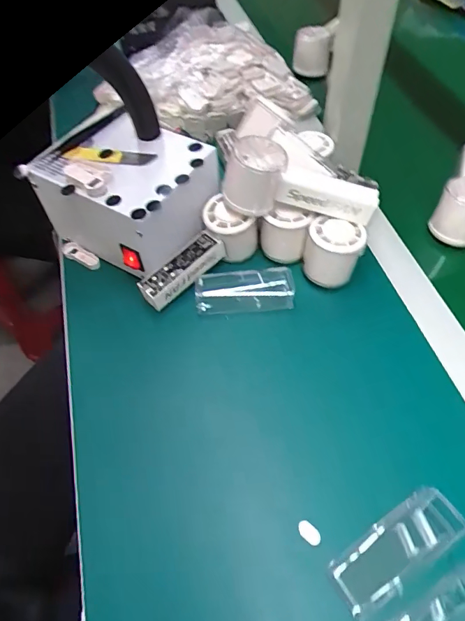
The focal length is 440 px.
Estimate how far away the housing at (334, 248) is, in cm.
45.7
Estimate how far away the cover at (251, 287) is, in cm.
45.9
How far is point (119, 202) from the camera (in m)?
0.44
